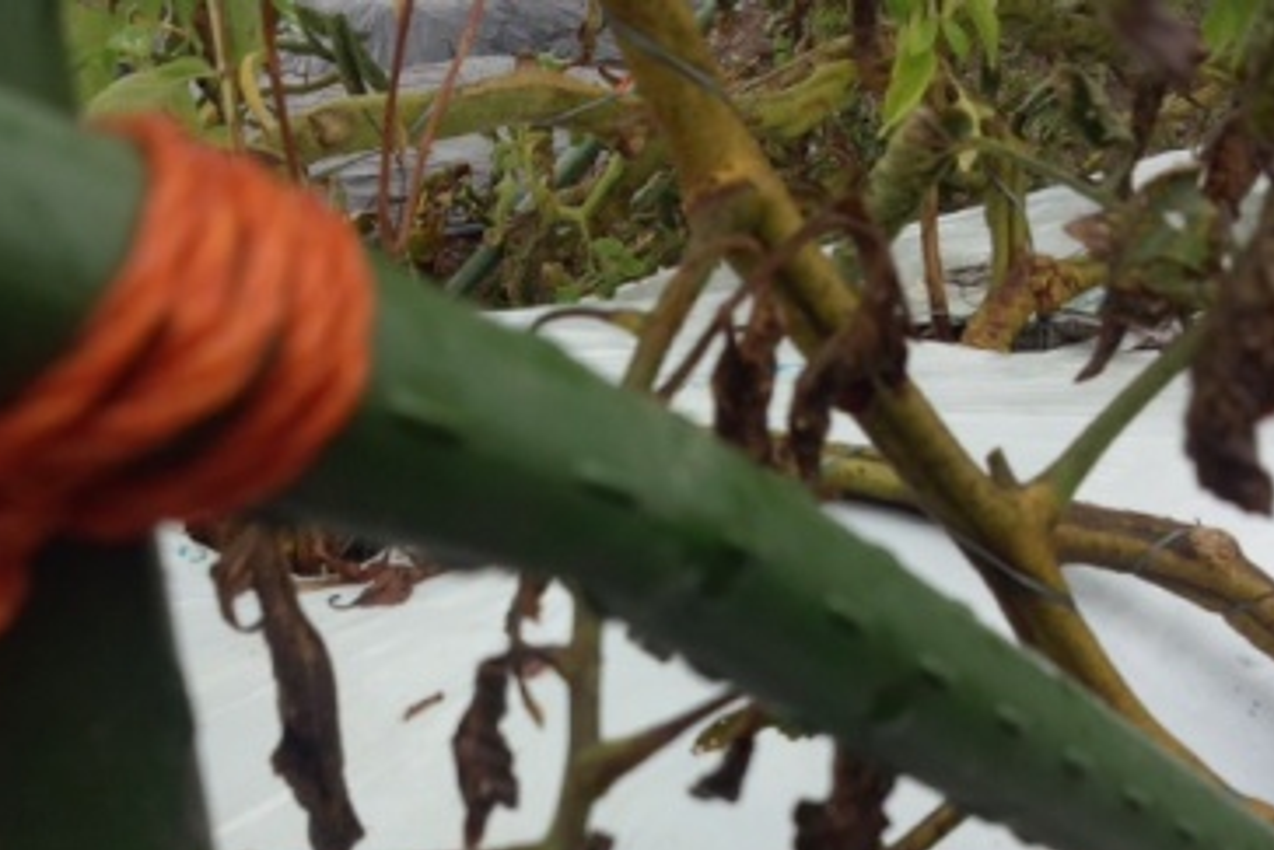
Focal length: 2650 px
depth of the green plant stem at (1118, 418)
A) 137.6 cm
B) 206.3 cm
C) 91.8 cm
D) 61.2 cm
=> D
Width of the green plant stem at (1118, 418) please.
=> 0.6 cm
